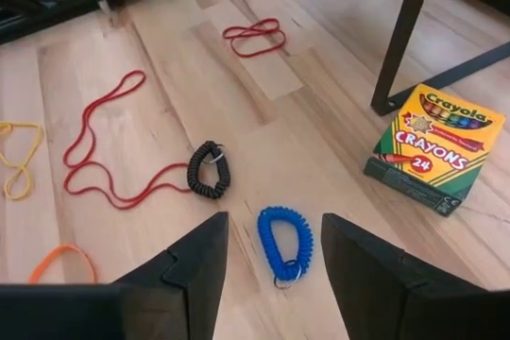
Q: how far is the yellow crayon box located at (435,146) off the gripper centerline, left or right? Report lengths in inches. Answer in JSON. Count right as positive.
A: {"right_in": 5.3}
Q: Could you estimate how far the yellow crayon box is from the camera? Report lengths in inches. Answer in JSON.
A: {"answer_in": 9.4}
